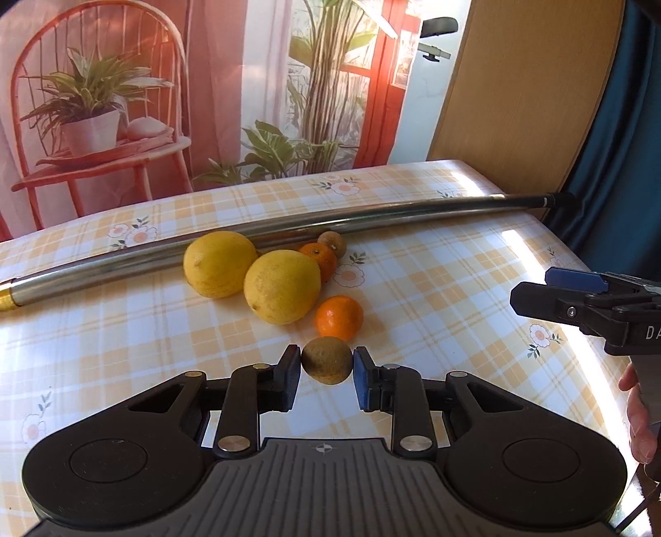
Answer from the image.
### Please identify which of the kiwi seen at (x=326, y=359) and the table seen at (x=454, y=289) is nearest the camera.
kiwi

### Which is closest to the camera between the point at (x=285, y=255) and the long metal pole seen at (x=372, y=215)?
point at (x=285, y=255)

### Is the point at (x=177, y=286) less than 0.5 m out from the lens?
Yep.

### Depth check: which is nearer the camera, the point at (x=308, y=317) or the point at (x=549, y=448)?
point at (x=549, y=448)

